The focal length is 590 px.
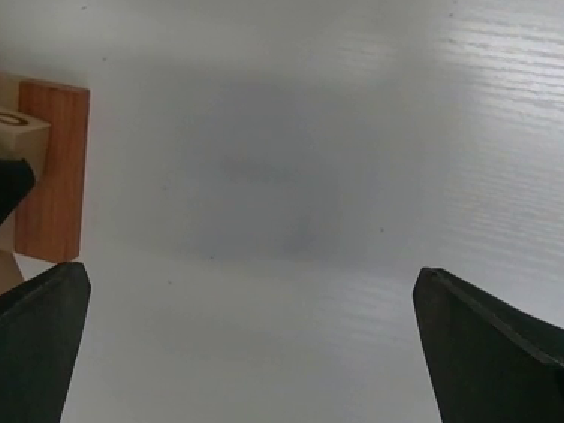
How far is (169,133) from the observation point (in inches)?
10.93

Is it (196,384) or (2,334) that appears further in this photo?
(196,384)

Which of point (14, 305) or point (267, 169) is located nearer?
point (14, 305)

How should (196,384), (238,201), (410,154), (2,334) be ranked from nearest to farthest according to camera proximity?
(2,334), (410,154), (238,201), (196,384)

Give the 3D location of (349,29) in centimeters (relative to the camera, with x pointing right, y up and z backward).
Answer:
(2.8, 7.7, -24.8)

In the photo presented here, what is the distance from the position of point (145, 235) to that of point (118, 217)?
1.7 centimetres

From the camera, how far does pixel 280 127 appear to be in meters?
0.266

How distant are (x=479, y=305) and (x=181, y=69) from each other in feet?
0.640

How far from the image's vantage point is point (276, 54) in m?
0.257

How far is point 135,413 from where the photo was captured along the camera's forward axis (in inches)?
12.91

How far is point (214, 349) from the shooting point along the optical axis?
306 millimetres

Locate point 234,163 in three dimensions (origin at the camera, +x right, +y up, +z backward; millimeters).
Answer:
(-23, 23, -275)

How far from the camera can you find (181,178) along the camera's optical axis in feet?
0.928

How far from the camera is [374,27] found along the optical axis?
246mm

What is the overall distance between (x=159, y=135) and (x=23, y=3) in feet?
0.301

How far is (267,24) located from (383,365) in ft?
0.555

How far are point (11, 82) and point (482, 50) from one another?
21.3 centimetres

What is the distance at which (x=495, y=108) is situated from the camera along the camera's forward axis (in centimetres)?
24.5

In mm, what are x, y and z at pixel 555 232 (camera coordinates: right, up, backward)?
(116, -9, -255)

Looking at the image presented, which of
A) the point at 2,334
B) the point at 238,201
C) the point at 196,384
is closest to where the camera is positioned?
the point at 2,334

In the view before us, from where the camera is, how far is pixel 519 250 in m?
0.260

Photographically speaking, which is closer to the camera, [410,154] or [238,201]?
[410,154]

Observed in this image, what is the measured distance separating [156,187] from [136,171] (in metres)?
0.013
